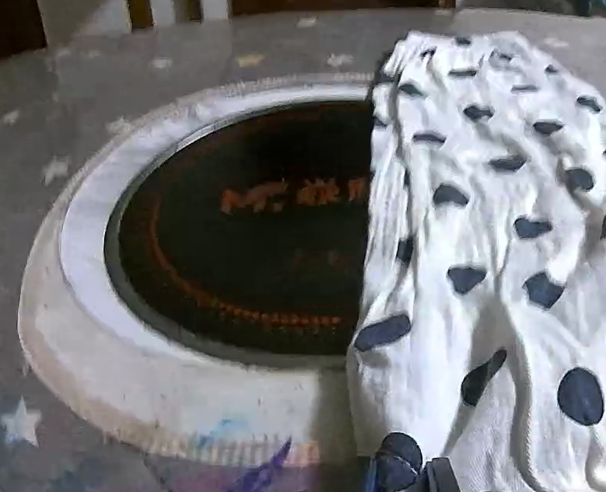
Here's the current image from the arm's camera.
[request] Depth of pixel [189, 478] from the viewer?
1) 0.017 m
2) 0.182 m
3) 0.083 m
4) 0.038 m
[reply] 2
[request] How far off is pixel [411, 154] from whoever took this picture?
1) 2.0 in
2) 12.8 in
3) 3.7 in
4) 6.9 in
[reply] 2
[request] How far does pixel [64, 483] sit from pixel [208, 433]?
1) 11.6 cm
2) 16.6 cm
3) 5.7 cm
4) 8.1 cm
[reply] 3
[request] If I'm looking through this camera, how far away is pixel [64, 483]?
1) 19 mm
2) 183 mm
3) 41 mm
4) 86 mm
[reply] 2
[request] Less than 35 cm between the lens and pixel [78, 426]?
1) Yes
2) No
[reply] 1
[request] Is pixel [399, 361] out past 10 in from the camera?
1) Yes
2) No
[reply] 2
